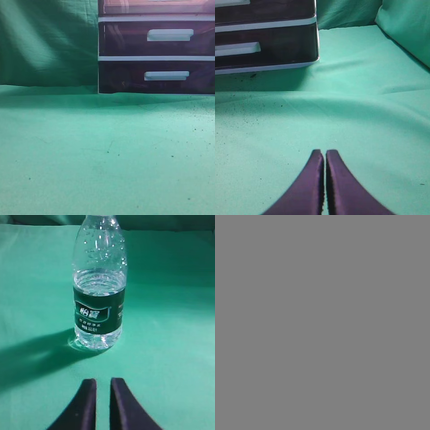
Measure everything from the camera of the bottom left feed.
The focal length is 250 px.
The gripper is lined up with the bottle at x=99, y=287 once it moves 0.4 cm to the left and 2.0 cm up.
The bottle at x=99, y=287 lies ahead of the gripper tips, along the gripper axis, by 16.0 cm.
